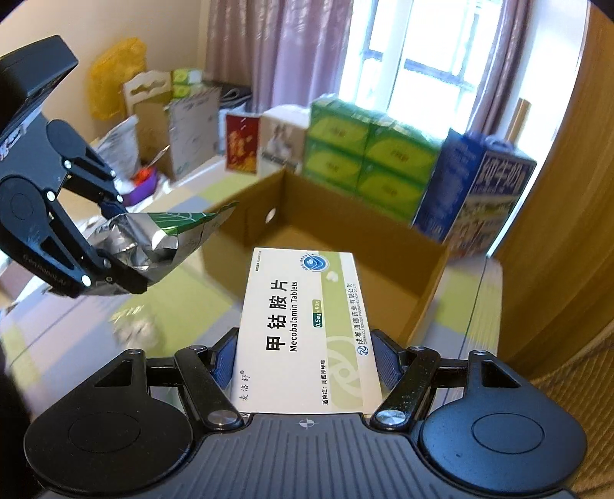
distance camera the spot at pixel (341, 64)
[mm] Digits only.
1191

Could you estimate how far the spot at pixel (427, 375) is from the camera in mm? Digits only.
75

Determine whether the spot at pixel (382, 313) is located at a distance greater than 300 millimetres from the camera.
Yep

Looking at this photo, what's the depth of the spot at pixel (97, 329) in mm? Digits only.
369

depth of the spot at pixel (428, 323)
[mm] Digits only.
470

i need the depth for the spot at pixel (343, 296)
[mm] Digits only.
151

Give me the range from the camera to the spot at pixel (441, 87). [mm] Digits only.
1216

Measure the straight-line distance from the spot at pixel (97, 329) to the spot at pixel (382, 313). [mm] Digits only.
483

